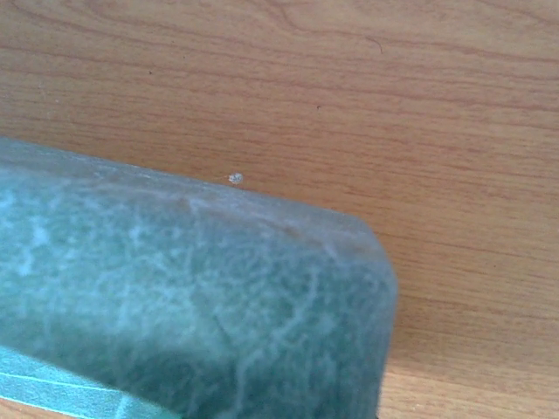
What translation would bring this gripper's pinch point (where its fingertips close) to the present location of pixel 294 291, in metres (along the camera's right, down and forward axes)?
(0.001, -0.017, -0.030)

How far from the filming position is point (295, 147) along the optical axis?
11.1 centimetres

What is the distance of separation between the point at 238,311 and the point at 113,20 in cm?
12.0

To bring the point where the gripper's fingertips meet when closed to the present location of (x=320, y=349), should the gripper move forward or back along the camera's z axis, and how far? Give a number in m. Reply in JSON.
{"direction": "back", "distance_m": 0.034}

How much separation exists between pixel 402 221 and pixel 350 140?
0.030 meters

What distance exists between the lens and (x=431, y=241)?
102 millimetres

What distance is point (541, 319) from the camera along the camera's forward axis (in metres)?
0.096

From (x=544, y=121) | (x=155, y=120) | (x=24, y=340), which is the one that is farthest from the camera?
(x=155, y=120)

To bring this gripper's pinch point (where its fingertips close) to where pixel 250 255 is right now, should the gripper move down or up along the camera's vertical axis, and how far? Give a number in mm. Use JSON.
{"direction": "up", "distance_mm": 23}

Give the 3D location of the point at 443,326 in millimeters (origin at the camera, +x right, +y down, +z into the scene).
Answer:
(49, 36, 101)

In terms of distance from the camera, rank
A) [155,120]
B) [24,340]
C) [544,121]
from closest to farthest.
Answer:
[24,340] → [544,121] → [155,120]

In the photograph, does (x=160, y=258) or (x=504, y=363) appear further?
(x=504, y=363)

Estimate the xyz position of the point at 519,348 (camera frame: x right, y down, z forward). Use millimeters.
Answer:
(69, 41, 97)

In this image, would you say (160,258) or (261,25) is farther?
(261,25)

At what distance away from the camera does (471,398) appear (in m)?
0.100

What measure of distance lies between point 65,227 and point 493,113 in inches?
4.47

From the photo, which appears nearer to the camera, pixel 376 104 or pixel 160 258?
pixel 160 258

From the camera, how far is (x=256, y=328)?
0.061m

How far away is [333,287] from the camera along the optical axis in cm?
6.8

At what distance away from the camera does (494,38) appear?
9.9 centimetres

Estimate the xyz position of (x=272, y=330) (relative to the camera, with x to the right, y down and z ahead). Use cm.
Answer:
(-0.1, 2.2, 6.1)

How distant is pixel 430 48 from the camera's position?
0.103 meters

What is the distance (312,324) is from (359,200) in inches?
2.09

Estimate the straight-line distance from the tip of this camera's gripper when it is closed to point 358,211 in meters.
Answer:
0.041

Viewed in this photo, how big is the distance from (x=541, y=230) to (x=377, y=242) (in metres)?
0.046

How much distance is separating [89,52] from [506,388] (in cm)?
17.8

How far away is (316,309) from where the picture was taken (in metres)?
0.064
